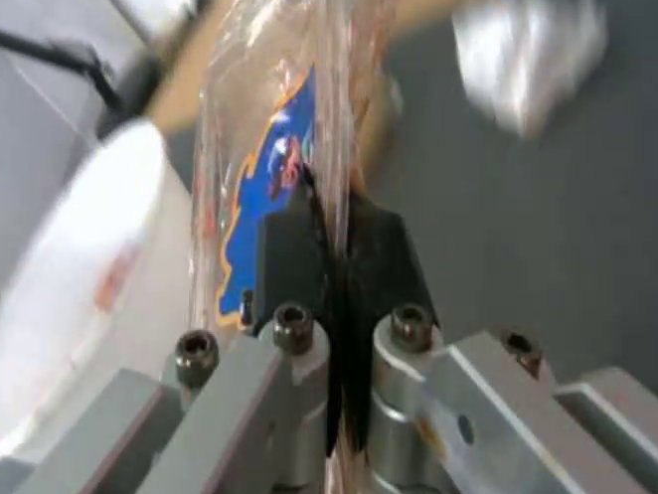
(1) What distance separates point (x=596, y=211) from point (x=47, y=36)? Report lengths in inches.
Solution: 40.7 inches.
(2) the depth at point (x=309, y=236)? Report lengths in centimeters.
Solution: 11.2 centimeters.
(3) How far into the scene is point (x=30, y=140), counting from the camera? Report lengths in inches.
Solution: 42.9 inches.
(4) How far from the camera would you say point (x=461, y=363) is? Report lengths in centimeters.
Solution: 8.1 centimeters.
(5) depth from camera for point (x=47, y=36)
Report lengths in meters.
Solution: 0.922 meters.
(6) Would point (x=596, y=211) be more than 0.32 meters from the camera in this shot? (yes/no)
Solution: No.
